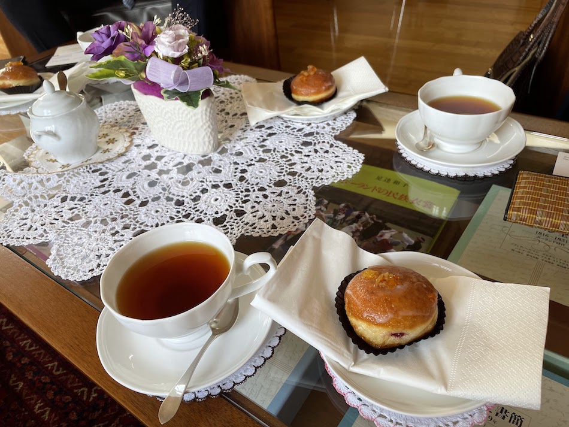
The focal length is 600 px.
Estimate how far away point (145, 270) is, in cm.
46.6
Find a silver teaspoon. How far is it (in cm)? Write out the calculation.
Position in the image: (183, 381)
Opposite edges: (160, 423), (236, 298)
Apparent span = sqrt((236 - 160)^2 + (423 - 298)^2) = 146 px
Real span: about 10.0 cm
Depth = focal length * real span / apparent span = 600 * 10.0 / 146 = 41.1 cm
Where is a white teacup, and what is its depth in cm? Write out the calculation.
Position in the image: (195, 314)
Opposite edges: (100, 294), (275, 265)
Apparent span = sqrt((275 - 100)^2 + (294 - 265)^2) = 177 px
Real span: about 13.0 cm
Depth = focal length * real span / apparent span = 600 * 13.0 / 177 = 44.1 cm
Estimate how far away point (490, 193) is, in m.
0.581
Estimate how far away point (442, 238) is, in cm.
54.0
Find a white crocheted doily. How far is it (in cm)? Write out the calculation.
Position in the image: (241, 371)
Opposite edges: (160, 400), (285, 332)
Apparent span = sqrt((285 - 160)^2 + (400 - 332)^2) = 142 px
Real span: about 10.3 cm
Depth = focal length * real span / apparent span = 600 * 10.3 / 142 = 43.5 cm
